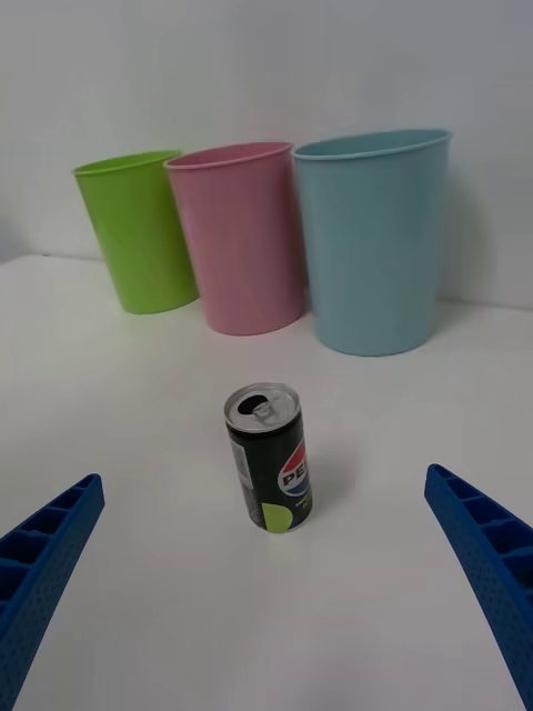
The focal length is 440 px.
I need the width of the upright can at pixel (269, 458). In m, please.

0.05 m

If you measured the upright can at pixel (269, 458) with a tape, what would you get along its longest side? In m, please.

0.11 m

